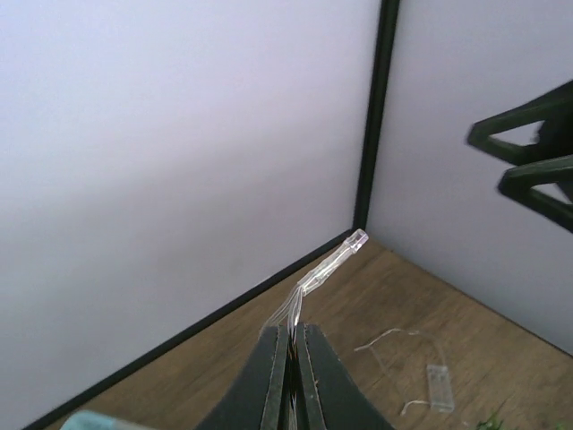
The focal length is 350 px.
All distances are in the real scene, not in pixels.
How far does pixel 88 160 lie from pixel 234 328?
0.405m

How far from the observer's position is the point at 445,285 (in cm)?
77.9

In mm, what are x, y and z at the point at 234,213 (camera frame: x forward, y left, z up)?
(665, 106, 8)

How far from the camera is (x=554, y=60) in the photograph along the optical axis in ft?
1.768

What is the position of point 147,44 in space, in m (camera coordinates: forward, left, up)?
(0.436, 0.179, 0.218)

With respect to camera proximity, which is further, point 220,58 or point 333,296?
point 333,296

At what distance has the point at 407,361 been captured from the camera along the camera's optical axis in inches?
24.69

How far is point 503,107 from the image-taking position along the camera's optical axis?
0.616m

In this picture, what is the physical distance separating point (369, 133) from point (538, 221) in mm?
390

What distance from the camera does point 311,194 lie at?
80.1 cm

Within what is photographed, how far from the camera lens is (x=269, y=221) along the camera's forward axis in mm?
743

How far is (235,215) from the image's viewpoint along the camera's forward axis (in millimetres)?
671

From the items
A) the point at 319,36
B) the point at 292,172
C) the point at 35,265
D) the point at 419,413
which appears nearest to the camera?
the point at 35,265

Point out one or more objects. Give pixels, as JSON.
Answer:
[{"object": "tree", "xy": [491, 424]}, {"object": "thin clear wire light string", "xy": [327, 266]}]

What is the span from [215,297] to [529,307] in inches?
25.74

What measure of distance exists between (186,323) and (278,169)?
361 millimetres

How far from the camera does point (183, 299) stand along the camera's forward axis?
67.2 centimetres
